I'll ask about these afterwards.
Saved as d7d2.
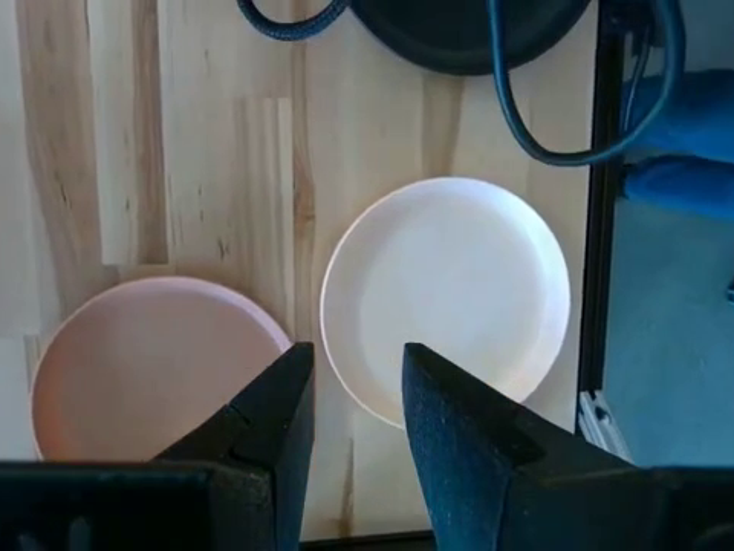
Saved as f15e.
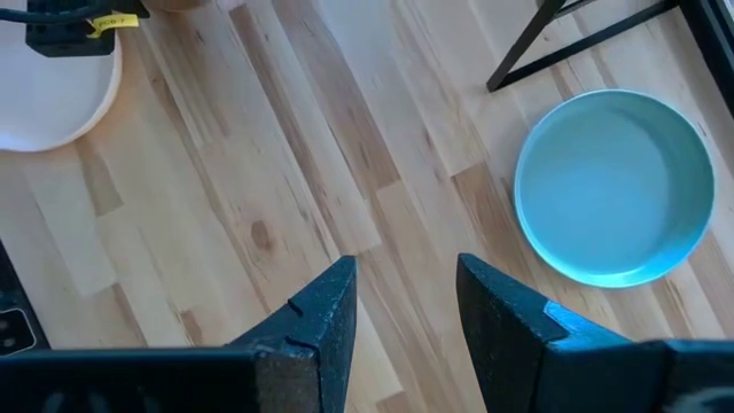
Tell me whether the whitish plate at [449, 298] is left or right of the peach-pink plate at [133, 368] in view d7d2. right
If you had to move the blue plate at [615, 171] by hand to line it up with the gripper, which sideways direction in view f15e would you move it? left
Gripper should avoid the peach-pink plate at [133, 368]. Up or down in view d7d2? up
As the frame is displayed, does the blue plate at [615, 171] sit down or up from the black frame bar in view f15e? down
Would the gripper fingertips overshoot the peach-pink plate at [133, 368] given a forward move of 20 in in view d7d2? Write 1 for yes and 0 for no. 1
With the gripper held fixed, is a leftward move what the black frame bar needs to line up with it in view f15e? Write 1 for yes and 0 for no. 1
